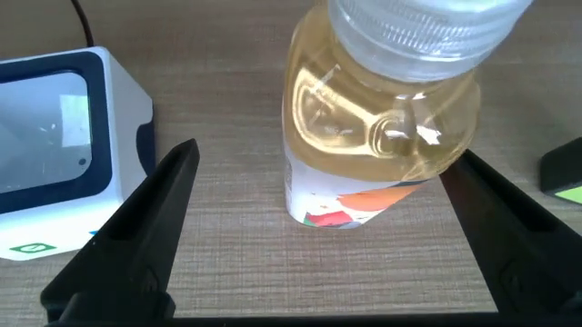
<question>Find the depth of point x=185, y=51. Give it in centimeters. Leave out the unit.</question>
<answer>28.0</answer>
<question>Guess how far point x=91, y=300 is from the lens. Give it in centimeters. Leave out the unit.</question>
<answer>6.2</answer>
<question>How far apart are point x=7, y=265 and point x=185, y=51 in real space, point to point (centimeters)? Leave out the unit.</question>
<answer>21.6</answer>
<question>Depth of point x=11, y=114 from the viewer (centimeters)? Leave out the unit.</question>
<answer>17.5</answer>
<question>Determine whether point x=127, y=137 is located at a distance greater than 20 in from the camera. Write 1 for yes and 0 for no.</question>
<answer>0</answer>
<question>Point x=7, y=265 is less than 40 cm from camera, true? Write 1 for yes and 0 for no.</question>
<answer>1</answer>
